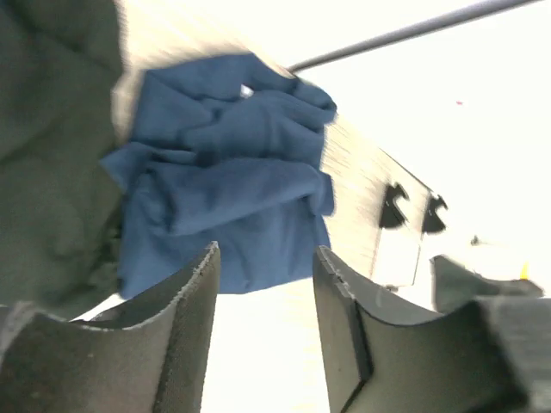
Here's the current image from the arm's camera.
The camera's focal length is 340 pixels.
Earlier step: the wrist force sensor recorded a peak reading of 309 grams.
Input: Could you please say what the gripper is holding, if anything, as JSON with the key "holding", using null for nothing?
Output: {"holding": null}
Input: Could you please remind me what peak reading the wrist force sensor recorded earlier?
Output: The wrist force sensor recorded a peak reading of 309 grams.
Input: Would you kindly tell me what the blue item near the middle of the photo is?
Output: A folded piece of cloth, probably a garment.
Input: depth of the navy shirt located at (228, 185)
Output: ~261 mm
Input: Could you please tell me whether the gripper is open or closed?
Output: It is open.
